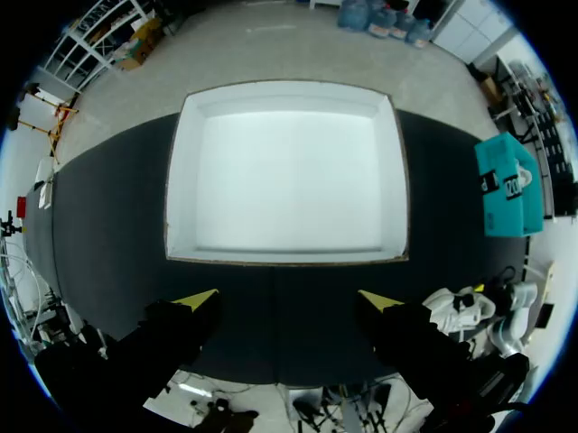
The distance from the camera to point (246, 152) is 13.8 inches.
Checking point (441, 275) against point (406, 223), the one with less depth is point (406, 223).
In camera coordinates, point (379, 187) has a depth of 13.7 inches.
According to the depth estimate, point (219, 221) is 13.7 inches from the camera.
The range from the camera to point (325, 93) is 11.2 inches.
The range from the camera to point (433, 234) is 13.8 inches.
